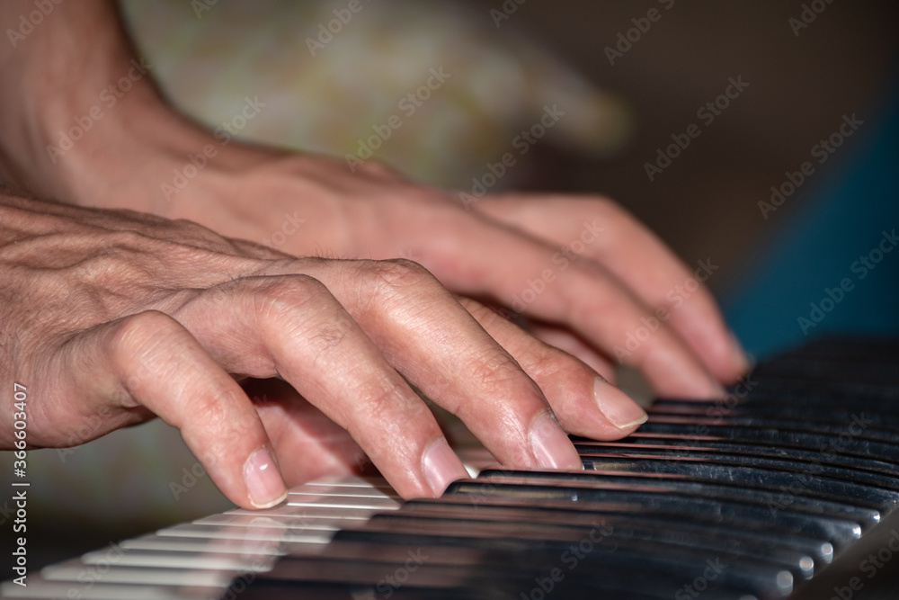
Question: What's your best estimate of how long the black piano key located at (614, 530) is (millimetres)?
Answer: The true length of the black piano key located at (614, 530), not its pixel size, is 100 mm.

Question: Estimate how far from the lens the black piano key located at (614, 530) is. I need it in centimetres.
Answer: The estimated depth of the black piano key located at (614, 530) from the camera is 28.6 cm.

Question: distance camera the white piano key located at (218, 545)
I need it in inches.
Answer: The white piano key located at (218, 545) has a depth from the camera of 11.4 in.

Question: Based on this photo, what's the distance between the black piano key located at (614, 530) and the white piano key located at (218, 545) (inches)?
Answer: Taking depth into account, the black piano key located at (614, 530) and the white piano key located at (218, 545) are 3.4 in apart.

